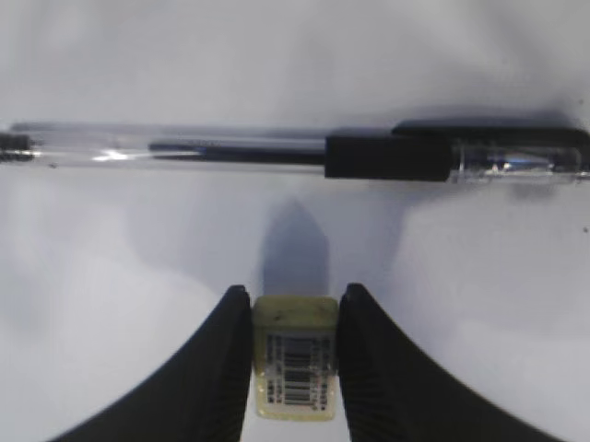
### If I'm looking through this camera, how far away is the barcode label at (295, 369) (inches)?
4.5 in

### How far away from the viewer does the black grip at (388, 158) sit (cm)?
10.8 cm

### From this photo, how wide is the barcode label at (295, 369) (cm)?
1.7 cm

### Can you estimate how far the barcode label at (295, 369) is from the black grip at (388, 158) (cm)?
5.7 cm

